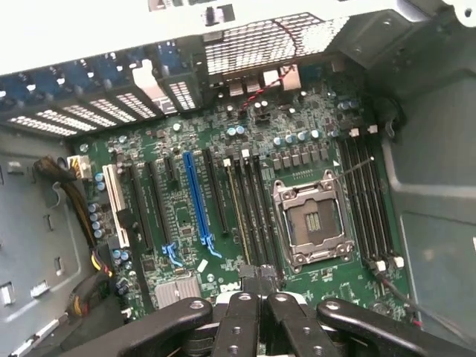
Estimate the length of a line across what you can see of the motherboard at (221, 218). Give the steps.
Physical size ≈ 31.9 cm
Edge pixels: (98, 242), (387, 186)
Apparent size = sqrt((387 - 98)^2 + (242 - 186)^2) = 294 px
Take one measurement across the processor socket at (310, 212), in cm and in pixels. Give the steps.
Physical size ≈ 8.4 cm
Edge pixels: (304, 184), (321, 260)
Apparent size = sqrt((321 - 304)^2 + (260 - 184)^2) = 78 px
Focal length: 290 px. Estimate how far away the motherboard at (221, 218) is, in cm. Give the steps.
Depth = focal length * physical size / apparent size = 290 * 31.9 / 294 = 31.5 cm
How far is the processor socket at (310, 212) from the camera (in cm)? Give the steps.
Depth = focal length * physical size / apparent size = 290 * 8.4 / 78 = 31.2 cm
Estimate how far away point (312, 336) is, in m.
0.08
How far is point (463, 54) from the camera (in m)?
0.19
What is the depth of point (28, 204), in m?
0.23
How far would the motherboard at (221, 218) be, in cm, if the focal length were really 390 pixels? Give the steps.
Depth = focal length * physical size / apparent size = 390 * 31.9 / 294 = 42.3 cm
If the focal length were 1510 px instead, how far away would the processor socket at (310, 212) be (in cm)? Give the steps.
Depth = focal length * physical size / apparent size = 1510 * 8.4 / 78 = 162.6 cm
